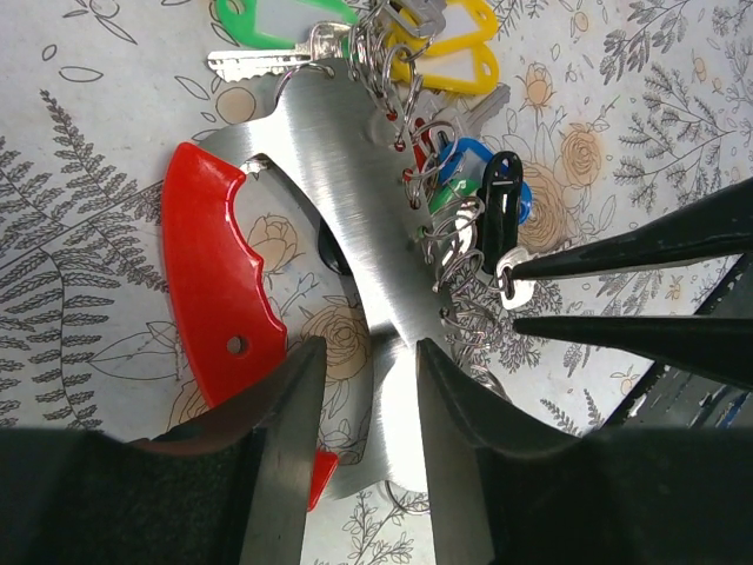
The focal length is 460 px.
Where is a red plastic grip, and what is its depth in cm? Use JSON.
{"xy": [212, 271], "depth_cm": 13.1}
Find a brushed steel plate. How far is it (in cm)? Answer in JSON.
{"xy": [353, 200], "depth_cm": 15.0}
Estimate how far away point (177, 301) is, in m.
0.128
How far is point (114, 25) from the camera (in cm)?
12.5
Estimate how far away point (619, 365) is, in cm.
22.3
